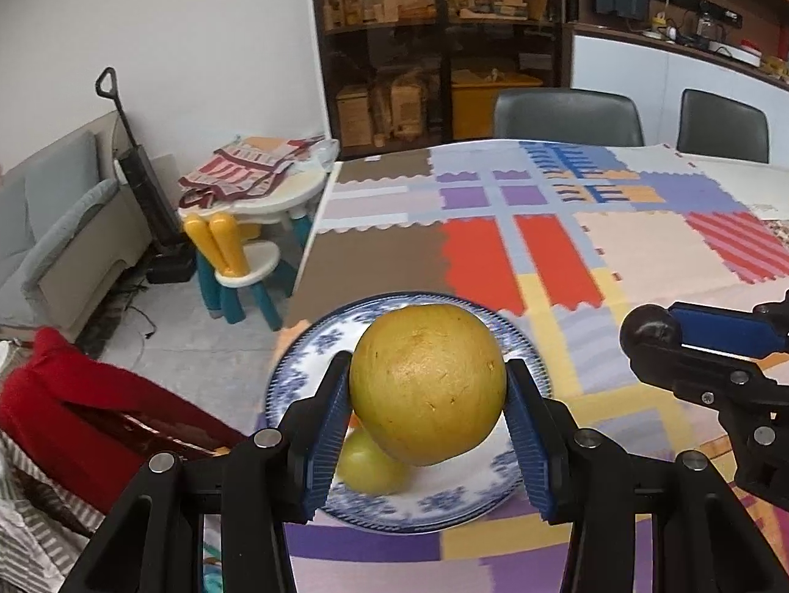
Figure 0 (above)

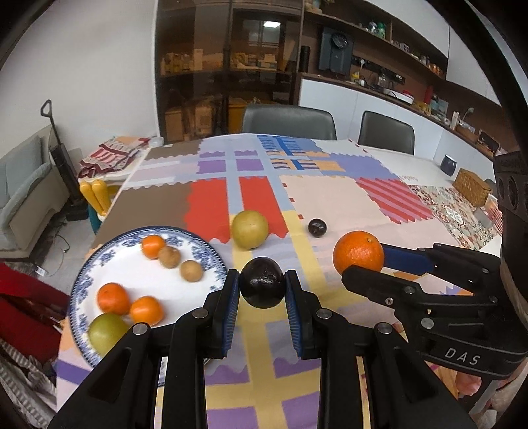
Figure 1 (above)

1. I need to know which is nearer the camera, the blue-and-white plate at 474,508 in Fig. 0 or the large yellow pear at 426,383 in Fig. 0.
the large yellow pear
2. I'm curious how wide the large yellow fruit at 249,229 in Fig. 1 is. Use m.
about 0.048 m
